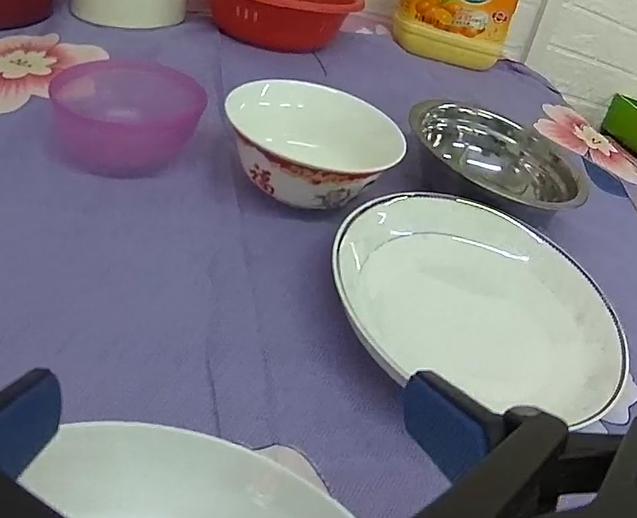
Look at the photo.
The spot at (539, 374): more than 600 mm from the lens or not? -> no
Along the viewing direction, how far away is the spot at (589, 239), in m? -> 0.44 m from the camera.
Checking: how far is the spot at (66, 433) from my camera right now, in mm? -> Its depth is about 174 mm.
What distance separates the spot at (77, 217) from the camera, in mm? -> Roughly 308 mm from the viewpoint.
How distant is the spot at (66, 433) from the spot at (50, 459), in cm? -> About 1 cm, straight-line.
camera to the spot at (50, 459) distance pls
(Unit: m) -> The depth is 0.17 m.
